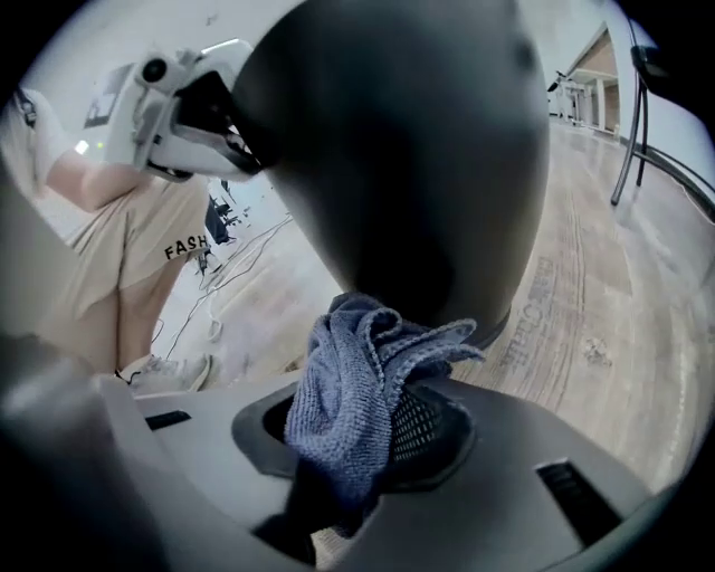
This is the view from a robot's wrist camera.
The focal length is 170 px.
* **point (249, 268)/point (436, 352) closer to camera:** Point (436, 352).
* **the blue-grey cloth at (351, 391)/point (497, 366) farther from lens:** Point (497, 366).
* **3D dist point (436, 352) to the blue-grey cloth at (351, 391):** 1.8 inches.
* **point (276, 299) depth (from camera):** 15.3 inches.
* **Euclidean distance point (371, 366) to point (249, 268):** 27.7 inches.
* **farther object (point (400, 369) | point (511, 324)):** Point (511, 324).
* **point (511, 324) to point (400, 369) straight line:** 7.3 inches.
